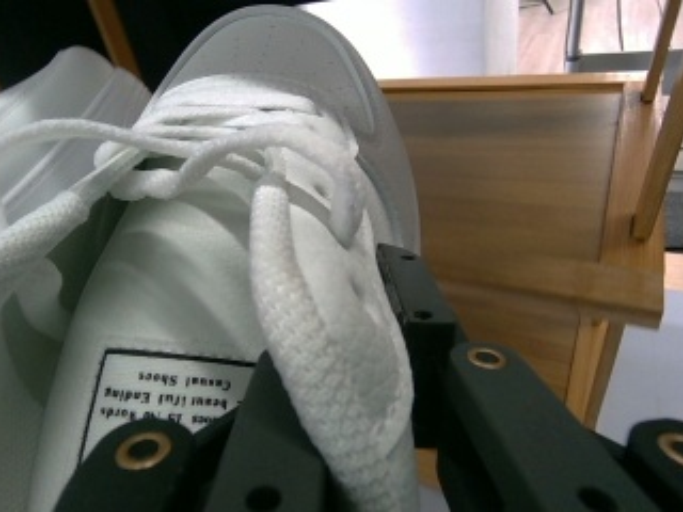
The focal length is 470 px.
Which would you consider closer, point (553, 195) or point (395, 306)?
point (395, 306)

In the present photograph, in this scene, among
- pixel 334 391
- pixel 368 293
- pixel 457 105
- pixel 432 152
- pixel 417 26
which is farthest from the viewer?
pixel 417 26

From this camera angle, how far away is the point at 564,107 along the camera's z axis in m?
0.290

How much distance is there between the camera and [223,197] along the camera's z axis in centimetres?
11.4

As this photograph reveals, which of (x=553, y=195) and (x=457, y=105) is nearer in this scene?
(x=553, y=195)

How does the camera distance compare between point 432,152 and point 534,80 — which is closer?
point 432,152

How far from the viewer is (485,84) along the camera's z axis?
0.335 m

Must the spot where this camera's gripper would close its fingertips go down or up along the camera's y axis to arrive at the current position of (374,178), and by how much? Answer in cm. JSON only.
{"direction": "up", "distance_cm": 3.3}

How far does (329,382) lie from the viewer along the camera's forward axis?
6.2 centimetres

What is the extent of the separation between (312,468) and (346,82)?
0.470 ft

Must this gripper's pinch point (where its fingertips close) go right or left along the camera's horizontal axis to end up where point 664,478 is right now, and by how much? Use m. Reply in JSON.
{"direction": "right", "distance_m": 0.032}

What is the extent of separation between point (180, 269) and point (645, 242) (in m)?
0.176

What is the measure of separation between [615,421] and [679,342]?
94 mm

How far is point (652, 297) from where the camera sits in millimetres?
163

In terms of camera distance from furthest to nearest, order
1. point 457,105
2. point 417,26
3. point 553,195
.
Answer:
1. point 417,26
2. point 457,105
3. point 553,195

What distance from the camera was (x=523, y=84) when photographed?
32.4 centimetres

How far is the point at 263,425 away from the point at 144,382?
0.040m

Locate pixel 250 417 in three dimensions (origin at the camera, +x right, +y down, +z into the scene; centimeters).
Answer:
(-1.2, 2.2, 6.1)

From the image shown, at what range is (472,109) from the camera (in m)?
0.314

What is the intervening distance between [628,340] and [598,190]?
21.5 cm

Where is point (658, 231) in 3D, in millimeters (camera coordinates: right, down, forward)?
(125, -10, 187)

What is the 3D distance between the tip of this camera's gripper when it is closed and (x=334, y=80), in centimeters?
9.0

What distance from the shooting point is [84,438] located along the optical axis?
0.086 metres

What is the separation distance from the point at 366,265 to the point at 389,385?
2.9 centimetres

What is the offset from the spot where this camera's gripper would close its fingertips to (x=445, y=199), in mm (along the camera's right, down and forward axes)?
(48, -35, 124)

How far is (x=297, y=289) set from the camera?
0.229 feet

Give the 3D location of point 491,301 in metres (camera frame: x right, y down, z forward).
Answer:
(0.060, 0.018, 0.189)
